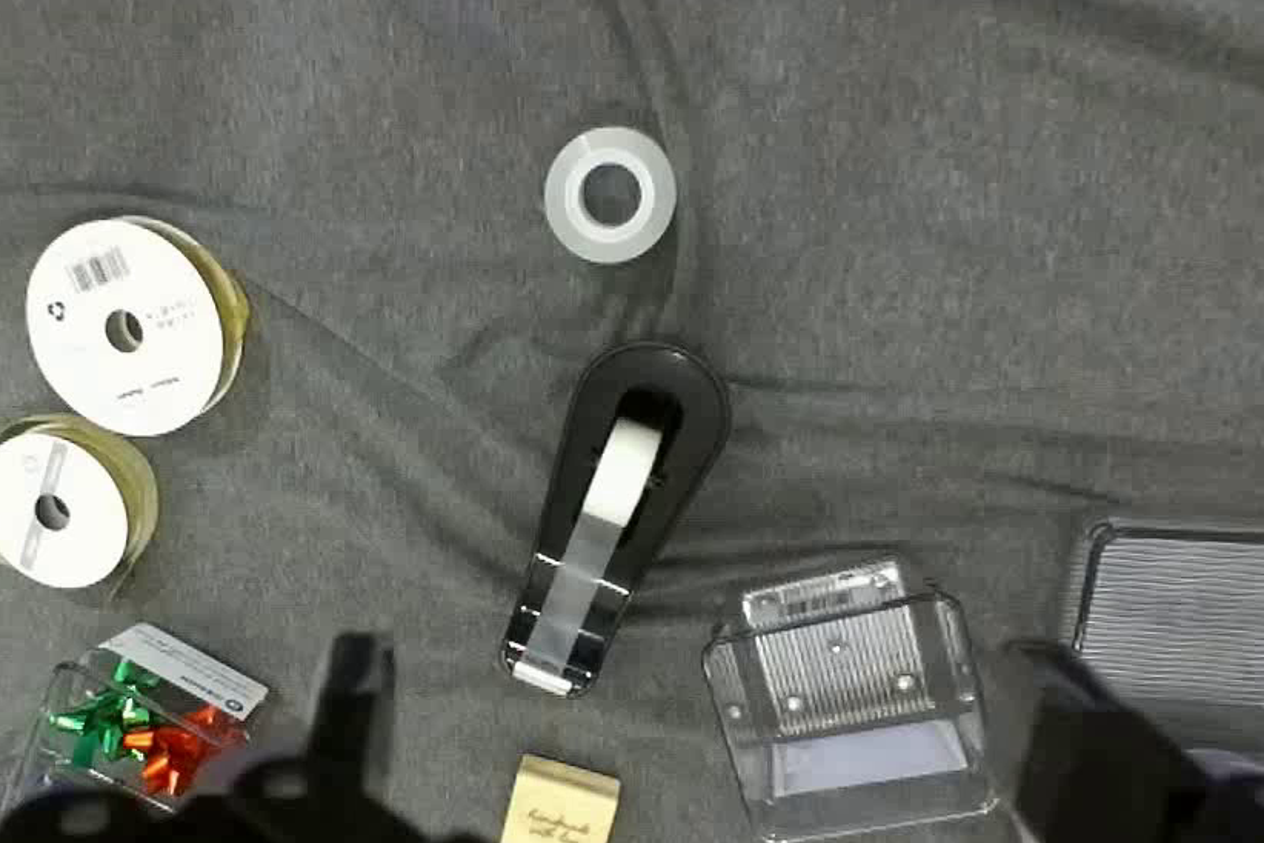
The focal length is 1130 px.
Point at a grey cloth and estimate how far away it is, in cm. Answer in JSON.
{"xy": [1055, 269], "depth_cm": 45.5}
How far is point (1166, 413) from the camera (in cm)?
46.6
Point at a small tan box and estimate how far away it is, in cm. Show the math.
Location: (557, 816)
Edges: (510, 802), (610, 830)
Apparent span = sqrt((610 - 510)**2 + (830 - 802)**2) = 104 px
Actual span ~ 5.2 cm
Distance = focal length * actual span / apparent span = 1130 * 5.2 / 104 = 56.5 cm
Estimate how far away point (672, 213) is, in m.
0.476
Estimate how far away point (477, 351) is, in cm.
51.7
